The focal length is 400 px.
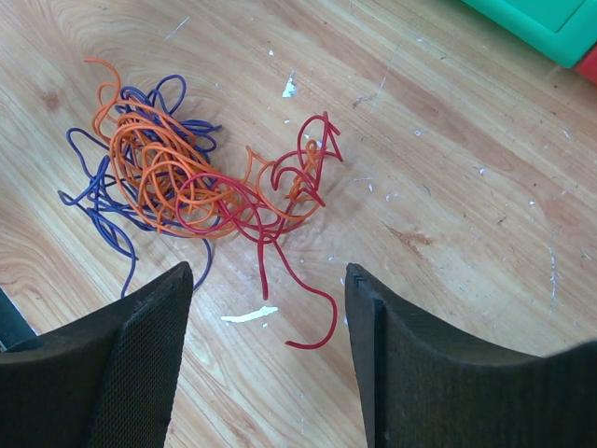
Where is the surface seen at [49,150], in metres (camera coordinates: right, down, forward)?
(-0.174, -0.051, 0.273)

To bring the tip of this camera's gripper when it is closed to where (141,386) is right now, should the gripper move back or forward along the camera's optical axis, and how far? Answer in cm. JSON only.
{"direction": "back", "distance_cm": 5.6}

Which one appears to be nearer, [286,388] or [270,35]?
[286,388]

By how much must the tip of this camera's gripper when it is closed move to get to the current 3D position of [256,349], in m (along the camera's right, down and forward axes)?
(-0.013, 0.052, 0.077)

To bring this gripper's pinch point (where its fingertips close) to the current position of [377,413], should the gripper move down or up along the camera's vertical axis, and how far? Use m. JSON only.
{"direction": "down", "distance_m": 0.027}

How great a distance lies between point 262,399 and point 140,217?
0.427ft

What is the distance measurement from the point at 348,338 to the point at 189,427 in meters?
0.10

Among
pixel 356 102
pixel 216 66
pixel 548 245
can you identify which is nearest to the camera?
pixel 548 245

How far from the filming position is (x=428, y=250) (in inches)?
8.55

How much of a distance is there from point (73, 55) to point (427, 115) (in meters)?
0.25

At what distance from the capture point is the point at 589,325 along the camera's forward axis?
199 millimetres

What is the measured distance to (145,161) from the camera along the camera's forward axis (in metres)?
0.22

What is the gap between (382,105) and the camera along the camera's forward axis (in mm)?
233

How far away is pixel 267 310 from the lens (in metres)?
0.23

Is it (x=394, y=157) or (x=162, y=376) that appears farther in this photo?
(x=394, y=157)

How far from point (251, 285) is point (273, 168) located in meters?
0.07

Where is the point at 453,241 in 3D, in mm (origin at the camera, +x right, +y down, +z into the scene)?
(82, 9, 216)

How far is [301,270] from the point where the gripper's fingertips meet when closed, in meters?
0.08

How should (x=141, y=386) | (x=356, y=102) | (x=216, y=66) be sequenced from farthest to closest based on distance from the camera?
(x=216, y=66) → (x=356, y=102) → (x=141, y=386)

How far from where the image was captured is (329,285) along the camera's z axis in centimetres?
22.4

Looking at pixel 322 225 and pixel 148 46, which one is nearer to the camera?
pixel 322 225

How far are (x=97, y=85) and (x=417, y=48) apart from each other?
0.21 meters

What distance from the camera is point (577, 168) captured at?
0.21 m

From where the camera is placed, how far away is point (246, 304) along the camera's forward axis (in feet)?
0.76

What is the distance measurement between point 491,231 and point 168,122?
0.18m

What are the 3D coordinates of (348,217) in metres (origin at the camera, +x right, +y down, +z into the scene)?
(0.028, -0.004, 0.228)

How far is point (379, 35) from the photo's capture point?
0.24 meters
